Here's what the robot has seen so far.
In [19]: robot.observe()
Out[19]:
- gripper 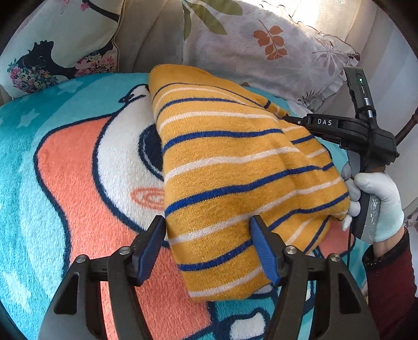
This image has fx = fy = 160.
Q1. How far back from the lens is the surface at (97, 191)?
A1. 4.9 in.

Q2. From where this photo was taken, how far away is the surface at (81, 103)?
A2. 6.8 in.

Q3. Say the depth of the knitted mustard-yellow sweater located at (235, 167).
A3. 4.3 in.

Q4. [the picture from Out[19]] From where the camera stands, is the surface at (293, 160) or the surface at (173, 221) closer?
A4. The surface at (173, 221).

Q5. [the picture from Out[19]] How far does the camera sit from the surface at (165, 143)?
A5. 4.6 in.

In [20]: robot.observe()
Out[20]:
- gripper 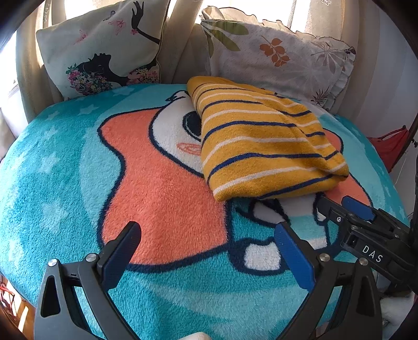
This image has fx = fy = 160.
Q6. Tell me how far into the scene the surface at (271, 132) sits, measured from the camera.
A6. 6.7 in.

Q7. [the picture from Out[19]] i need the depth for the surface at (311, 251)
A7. 6.2 in.

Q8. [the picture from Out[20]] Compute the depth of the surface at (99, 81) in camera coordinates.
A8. 11.1 in.

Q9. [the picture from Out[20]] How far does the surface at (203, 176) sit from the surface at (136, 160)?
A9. 3.5 in.

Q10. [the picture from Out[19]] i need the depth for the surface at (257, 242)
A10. 3.5 in.

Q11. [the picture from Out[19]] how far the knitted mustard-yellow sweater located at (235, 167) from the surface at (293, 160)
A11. 2.6 in.

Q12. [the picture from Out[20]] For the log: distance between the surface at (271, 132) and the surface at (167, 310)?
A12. 8.1 in.

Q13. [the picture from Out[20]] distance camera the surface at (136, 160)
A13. 7.5 in.

